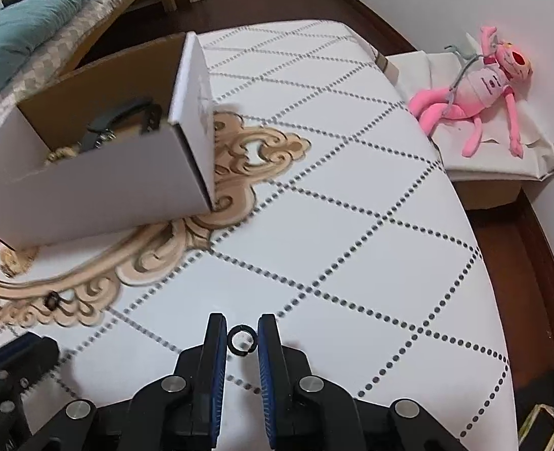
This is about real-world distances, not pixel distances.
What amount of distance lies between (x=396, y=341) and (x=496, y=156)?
22.97 inches

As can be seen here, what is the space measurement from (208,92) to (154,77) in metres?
0.046

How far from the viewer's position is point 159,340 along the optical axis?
14.7cm

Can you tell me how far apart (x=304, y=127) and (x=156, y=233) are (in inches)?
5.04

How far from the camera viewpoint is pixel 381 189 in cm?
18.8

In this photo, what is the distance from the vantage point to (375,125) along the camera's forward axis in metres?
0.220

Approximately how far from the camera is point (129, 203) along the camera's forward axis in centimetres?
16.7

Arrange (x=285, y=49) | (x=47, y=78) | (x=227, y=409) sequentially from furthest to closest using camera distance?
(x=47, y=78) > (x=285, y=49) > (x=227, y=409)

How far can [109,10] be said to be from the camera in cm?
76.4

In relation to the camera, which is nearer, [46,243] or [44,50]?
[46,243]

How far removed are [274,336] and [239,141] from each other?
0.160 metres

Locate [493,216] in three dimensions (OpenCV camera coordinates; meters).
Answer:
(0.563, -0.032, 0.666)

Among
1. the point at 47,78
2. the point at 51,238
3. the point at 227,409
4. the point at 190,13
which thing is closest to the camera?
the point at 227,409

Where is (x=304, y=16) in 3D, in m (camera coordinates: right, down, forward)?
(0.176, -1.099, 1.379)

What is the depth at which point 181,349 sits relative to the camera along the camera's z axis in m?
0.144

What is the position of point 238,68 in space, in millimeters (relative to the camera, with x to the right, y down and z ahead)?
(-35, -157, 281)

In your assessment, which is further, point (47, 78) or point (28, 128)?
point (47, 78)

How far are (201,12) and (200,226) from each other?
6.446 feet

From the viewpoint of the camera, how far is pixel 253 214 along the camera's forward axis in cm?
18.5

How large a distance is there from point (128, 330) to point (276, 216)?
4.22 inches

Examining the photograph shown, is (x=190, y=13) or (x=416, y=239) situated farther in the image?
(x=190, y=13)

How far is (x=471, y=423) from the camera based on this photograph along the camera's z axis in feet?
0.361

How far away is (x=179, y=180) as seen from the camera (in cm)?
15.9
